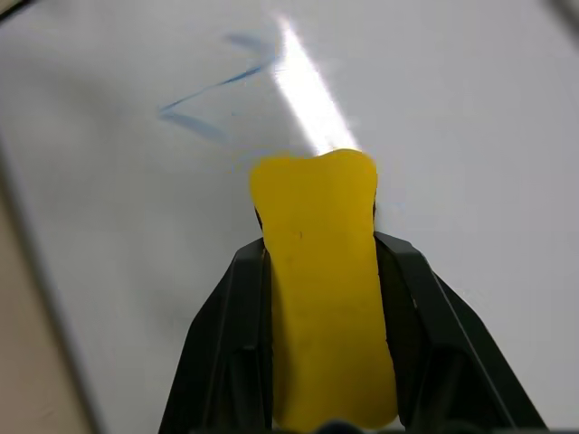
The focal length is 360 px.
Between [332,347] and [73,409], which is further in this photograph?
[73,409]

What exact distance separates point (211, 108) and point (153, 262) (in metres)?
0.062

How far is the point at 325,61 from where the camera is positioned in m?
0.140

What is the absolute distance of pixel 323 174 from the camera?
0.094 meters

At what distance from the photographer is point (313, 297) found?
80 millimetres

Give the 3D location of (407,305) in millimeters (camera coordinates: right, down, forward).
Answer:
(24, 17, 68)

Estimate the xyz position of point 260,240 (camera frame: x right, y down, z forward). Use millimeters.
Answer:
(-7, 6, 94)

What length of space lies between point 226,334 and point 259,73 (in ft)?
0.356

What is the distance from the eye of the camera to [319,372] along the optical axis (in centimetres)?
7.5

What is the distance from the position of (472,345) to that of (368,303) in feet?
0.076

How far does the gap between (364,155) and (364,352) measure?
50 millimetres

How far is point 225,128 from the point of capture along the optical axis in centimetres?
13.7

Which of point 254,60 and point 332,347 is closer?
point 332,347

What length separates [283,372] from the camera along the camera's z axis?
0.250 ft

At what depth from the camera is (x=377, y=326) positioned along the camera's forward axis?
0.254ft

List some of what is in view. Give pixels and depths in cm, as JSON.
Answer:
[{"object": "eraser", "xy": [324, 279], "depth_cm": 8.2}]

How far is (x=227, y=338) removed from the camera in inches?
2.46
